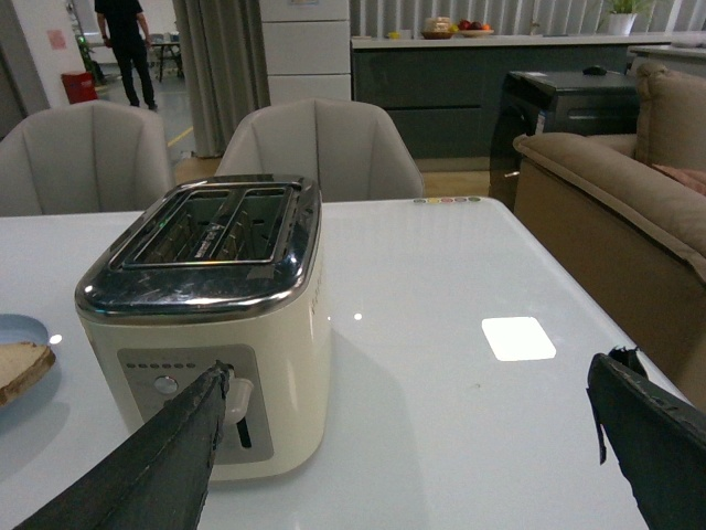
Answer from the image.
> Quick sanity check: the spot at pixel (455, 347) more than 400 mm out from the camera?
Yes
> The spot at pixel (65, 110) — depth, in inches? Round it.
~42 in
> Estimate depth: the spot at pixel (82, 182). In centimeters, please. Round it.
~109 cm
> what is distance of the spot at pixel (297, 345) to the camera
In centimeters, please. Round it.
~29 cm
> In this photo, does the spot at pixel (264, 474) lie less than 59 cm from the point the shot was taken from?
Yes
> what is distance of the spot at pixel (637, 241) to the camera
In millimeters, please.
~1110 mm
